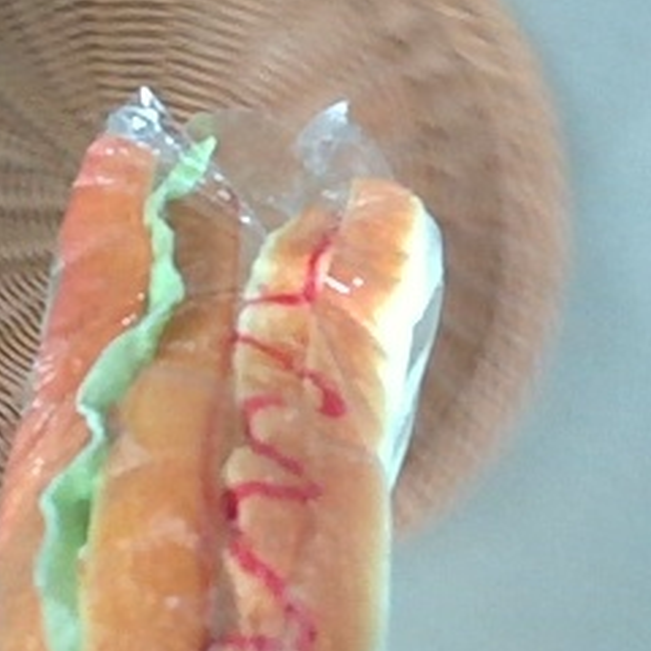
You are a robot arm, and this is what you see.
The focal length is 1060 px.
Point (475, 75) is 5.5 centimeters above the work surface.
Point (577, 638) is 0.0 centimeters above the work surface.
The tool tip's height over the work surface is 26.3 centimeters.
